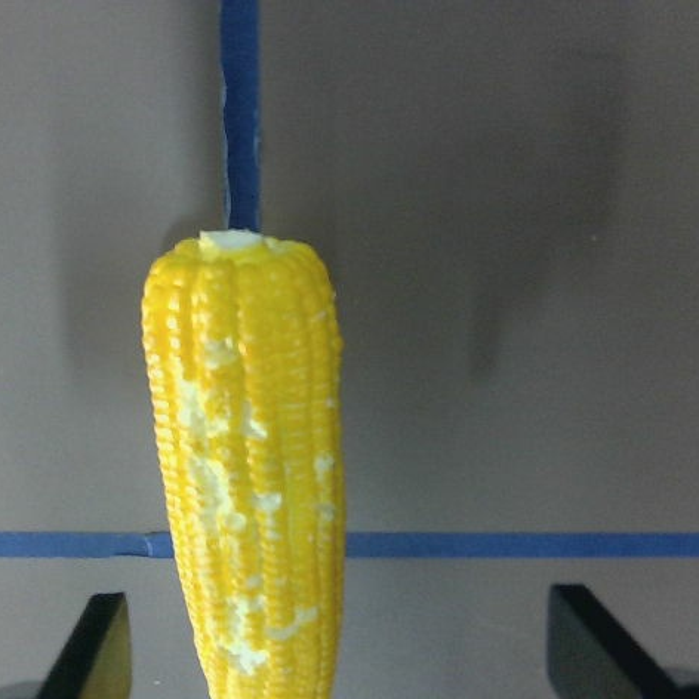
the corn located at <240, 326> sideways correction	2.1cm left
